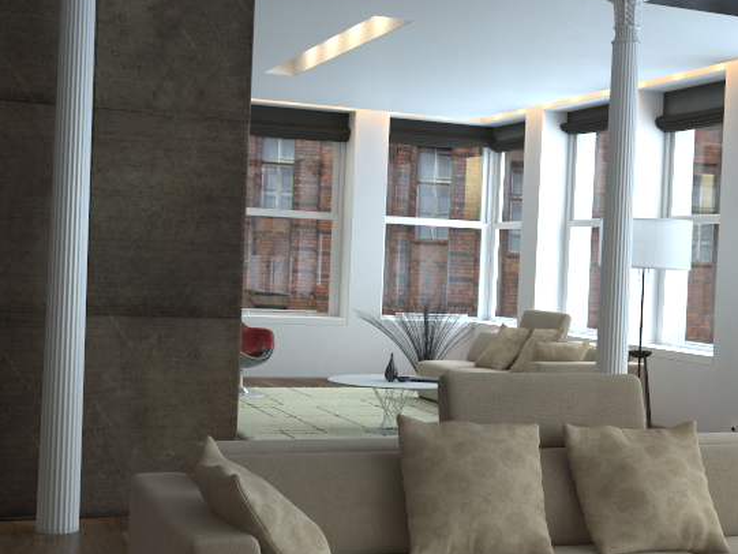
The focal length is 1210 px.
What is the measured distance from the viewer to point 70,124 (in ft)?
18.6

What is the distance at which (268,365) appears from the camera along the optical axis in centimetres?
1331

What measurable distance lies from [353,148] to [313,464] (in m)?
9.95

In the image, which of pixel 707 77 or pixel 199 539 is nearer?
pixel 199 539

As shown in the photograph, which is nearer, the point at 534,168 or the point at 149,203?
the point at 149,203

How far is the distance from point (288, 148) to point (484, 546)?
10271 millimetres

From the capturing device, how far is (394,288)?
1412cm

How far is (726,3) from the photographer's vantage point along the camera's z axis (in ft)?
22.5

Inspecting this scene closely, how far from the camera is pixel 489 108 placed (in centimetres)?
1275

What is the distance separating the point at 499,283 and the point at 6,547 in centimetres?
946

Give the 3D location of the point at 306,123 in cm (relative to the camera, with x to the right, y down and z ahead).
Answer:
(-70, -172, 1365)

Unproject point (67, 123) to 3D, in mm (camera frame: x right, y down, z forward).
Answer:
(-1380, -705, 5663)

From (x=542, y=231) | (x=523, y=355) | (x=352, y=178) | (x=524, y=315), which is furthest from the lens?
(x=352, y=178)

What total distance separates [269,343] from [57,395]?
6053 millimetres

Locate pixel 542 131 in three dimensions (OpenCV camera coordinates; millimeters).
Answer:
(1824, -1528, 12645)

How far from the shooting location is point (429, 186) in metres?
14.3

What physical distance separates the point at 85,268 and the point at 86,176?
16.7 inches

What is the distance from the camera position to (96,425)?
6031mm

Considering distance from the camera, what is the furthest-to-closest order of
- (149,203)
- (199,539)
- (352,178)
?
(352,178)
(149,203)
(199,539)

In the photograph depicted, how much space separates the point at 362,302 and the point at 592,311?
2.78 meters

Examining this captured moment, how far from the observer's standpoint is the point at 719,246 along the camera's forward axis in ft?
31.6

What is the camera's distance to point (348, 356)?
1361 cm
